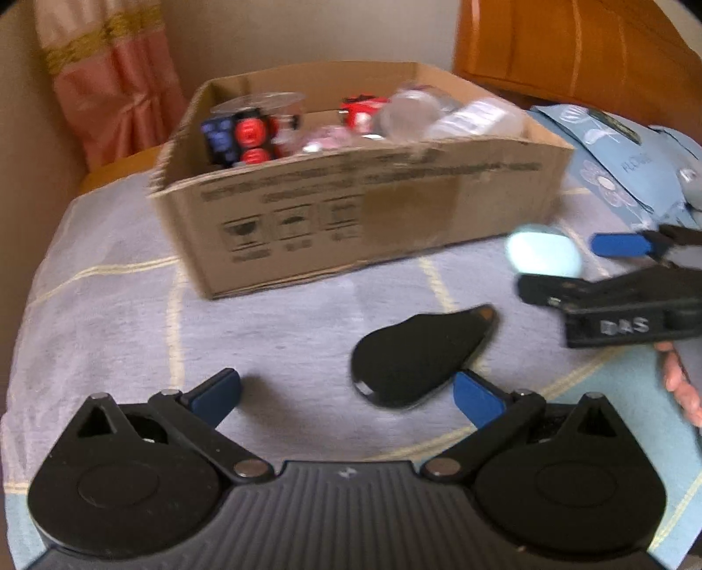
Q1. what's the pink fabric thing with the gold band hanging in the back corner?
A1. a curtain

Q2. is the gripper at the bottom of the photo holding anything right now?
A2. no, its jaws are open and it doesn't seem to be gripping anything.

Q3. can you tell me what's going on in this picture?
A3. an open gripper points at a cloth-covered surface with a shiny black object, a pale mint round item and an open cardboard box of assorted things, while another gripper reaches in from the right.

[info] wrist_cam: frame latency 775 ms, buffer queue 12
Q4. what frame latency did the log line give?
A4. the frame latency was 775 ms.

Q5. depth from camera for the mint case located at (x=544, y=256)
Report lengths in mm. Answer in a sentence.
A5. The camera is 176 mm from the mint case located at (x=544, y=256).

